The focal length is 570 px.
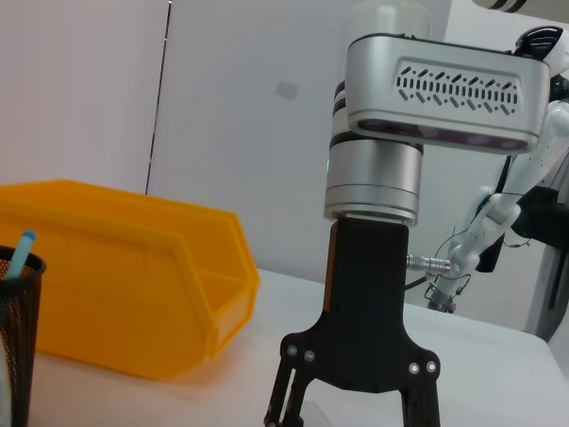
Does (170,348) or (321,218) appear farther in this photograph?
(321,218)

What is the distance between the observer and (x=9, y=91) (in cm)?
59.0

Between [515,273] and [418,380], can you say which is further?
[515,273]

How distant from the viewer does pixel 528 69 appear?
0.791 ft

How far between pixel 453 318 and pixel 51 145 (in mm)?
539

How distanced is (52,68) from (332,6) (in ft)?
1.251

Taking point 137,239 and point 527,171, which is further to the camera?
point 527,171

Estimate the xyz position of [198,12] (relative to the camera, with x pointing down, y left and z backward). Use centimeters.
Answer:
(-29.5, 12.6, -85.0)

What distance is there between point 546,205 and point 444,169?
0.473 meters

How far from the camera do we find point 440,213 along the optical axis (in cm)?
239.4

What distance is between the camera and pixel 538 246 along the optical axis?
2.409 meters

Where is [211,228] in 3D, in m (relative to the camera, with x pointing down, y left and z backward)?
(0.014, 0.068, -0.538)

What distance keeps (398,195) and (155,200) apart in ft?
1.071

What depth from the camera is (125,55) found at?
773mm

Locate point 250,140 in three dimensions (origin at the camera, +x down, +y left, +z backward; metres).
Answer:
(-0.109, 0.050, -0.851)

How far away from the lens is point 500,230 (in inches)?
73.01

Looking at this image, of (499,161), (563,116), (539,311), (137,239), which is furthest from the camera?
(499,161)

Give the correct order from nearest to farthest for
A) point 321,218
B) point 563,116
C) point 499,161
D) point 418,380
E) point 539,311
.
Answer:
point 418,380 → point 321,218 → point 563,116 → point 539,311 → point 499,161

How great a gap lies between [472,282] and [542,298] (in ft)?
1.402

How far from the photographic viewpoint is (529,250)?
7.933 ft

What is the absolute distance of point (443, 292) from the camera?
197.7 centimetres

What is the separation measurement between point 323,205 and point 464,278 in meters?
1.277

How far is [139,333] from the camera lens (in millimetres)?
435
